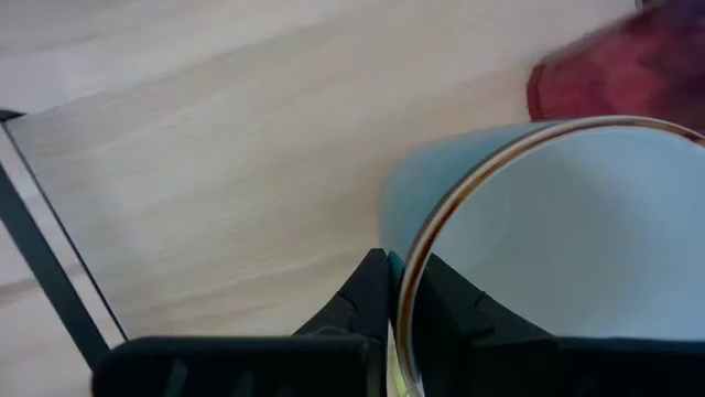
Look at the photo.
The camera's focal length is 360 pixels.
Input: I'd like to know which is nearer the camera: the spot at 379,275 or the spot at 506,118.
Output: spot at 379,275
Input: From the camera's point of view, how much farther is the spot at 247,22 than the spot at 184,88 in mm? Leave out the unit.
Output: 40
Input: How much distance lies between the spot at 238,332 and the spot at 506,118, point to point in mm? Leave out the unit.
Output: 226
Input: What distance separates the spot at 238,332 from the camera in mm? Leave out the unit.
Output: 219
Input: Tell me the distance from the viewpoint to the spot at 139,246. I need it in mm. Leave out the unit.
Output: 198
